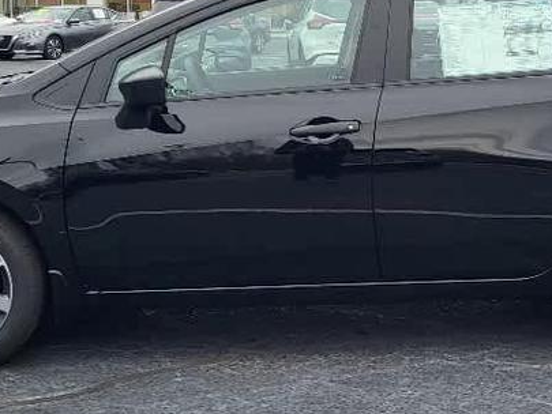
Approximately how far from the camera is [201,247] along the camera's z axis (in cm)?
454

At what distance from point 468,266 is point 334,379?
65cm

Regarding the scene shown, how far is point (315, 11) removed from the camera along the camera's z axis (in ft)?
15.6

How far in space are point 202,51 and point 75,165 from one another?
641 millimetres

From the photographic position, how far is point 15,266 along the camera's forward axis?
4.57 m

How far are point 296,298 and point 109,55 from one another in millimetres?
1160

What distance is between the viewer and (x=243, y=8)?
471cm

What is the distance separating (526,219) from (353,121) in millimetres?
743

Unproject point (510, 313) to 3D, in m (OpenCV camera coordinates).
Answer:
(1.03, 0.47, 5.40)

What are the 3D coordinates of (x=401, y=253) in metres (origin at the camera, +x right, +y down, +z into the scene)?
(0.47, 0.17, 4.57)

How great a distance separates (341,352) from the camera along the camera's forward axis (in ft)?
16.0

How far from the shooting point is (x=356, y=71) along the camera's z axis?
463 centimetres

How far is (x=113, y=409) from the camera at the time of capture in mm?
4253

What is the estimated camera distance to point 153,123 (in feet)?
14.9

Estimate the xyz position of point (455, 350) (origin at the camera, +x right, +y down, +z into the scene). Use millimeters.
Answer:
(708, 564, 4859)

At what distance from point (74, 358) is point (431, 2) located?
1963 mm

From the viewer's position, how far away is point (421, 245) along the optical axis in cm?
457

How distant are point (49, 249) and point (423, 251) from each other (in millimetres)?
1378
